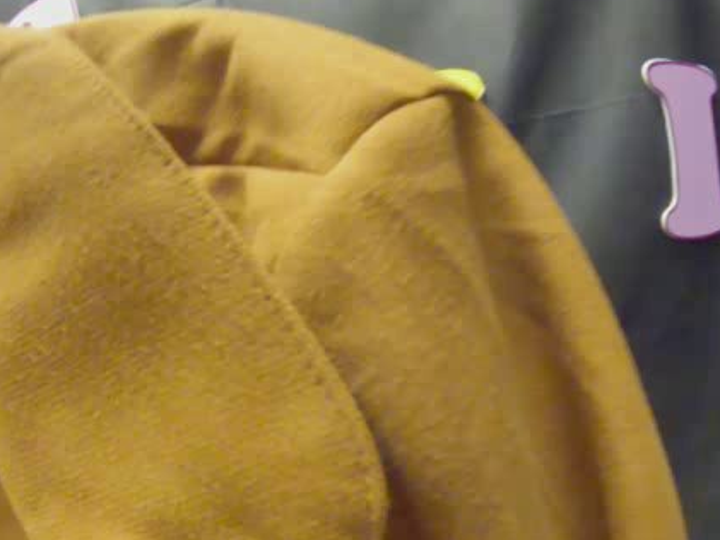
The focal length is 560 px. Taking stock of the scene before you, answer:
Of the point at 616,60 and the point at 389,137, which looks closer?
the point at 389,137

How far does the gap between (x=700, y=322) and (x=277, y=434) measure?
0.767 meters

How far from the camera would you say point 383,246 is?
0.329ft

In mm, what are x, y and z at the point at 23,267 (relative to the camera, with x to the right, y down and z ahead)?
(-65, -4, 93)

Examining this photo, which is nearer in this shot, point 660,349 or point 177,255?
point 177,255

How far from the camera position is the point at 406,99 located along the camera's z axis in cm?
11.1

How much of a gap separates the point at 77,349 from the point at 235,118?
0.222 feet

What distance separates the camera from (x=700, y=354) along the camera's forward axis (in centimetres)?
67.2

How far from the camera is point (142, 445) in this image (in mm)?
88

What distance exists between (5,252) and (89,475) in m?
0.054

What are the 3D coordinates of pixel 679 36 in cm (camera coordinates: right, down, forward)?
(48.7, -44.3, 67.2)

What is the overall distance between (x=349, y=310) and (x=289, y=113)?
2.05 inches

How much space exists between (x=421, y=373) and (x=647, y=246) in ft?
2.253

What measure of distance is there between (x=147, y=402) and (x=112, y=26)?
0.381ft

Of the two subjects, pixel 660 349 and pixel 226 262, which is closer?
pixel 226 262

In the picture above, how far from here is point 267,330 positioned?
0.092m

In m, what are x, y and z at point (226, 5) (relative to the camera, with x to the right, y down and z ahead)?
(-0.191, -0.476, 0.742)

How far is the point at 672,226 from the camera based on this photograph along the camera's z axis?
2.179 ft

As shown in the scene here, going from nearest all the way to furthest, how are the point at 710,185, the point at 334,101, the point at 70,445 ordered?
the point at 70,445 → the point at 334,101 → the point at 710,185

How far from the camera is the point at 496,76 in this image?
2.280 feet

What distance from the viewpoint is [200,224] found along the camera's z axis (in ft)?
0.317

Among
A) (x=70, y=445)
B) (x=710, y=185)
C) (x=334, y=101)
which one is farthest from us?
(x=710, y=185)

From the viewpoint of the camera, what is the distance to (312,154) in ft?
0.368
